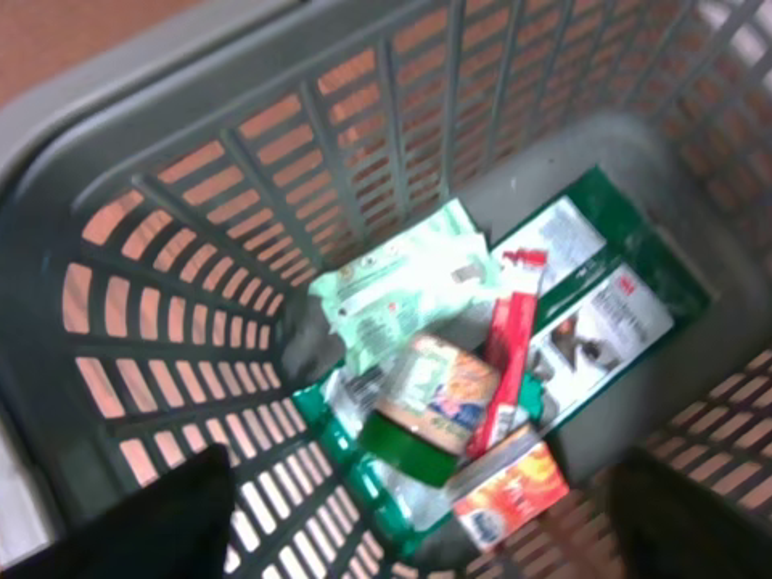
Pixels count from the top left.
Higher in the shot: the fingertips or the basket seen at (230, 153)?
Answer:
the basket seen at (230, 153)
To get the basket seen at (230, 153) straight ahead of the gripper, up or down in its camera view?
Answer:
up
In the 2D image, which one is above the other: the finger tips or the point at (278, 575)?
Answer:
the finger tips
